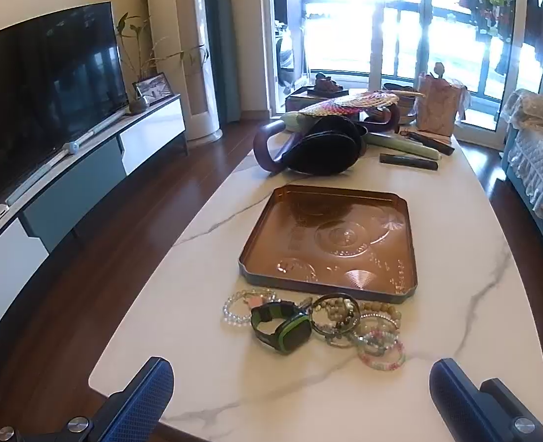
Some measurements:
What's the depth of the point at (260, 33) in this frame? 192.5 centimetres.
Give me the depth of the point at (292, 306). 34.6 centimetres.
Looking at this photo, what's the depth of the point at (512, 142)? 131.3 centimetres.
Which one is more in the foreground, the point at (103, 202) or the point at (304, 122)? The point at (304, 122).
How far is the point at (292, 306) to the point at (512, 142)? 176.2 centimetres.
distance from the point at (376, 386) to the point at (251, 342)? 15.3 centimetres.
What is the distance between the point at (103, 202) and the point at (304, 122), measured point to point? 119.9 centimetres.
